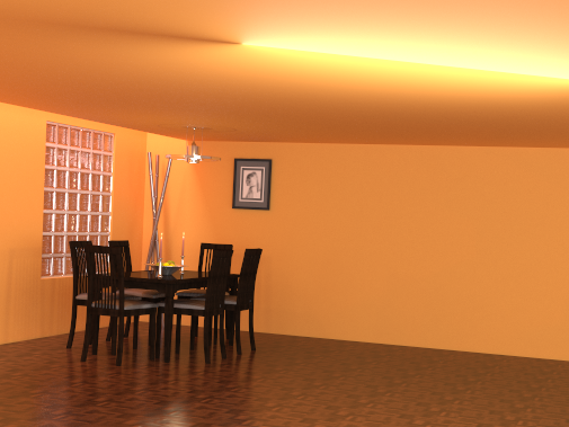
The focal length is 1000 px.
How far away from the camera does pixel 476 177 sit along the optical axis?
8368 millimetres

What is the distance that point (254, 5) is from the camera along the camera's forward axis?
322cm

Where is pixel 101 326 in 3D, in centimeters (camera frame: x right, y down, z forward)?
(-162, 100, 877)

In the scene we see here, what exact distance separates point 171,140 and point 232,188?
77 cm

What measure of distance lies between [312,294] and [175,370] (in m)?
2.48

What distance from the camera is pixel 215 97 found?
5.77 m

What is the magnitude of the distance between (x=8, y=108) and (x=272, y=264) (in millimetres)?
2778

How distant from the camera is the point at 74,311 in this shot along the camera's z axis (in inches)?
288

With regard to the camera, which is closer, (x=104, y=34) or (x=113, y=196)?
(x=104, y=34)

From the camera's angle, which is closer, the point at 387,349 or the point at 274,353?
the point at 274,353

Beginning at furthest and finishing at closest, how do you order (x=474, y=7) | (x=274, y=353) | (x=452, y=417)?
(x=274, y=353)
(x=452, y=417)
(x=474, y=7)

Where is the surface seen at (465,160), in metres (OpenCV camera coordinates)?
(1.51, -0.44, 8.40)

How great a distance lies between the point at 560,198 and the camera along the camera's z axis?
8.14 m

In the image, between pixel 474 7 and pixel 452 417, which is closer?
pixel 474 7

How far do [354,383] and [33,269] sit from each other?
9.30ft

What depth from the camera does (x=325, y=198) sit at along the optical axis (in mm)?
8812

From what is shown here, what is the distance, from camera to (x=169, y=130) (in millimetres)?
8192

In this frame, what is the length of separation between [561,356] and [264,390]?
125 inches

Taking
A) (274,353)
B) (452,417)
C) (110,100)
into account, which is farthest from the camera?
(274,353)

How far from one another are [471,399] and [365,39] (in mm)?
3014

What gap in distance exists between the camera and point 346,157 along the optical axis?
8.76 meters

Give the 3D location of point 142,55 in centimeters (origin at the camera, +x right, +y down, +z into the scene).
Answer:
(-61, -68, 436)

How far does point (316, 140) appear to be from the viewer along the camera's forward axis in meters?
8.53
